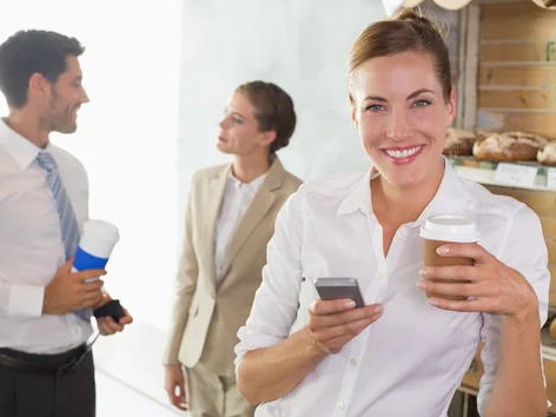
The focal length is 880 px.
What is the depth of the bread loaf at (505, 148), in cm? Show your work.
Edge pixels: (472, 145), (543, 145)
True span: about 22.3 cm
Span in pixels = 543 - 472 = 71 px
Distance = focal length * true span / span in pixels = 880 * 22.3 / 71 = 276.4 cm
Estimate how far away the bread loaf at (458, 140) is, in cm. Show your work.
Edge pixels: (446, 137), (477, 137)
True span: about 10.5 cm
Span in pixels = 477 - 446 = 31 px
Distance = focal length * true span / span in pixels = 880 * 10.5 / 31 = 298.1 cm
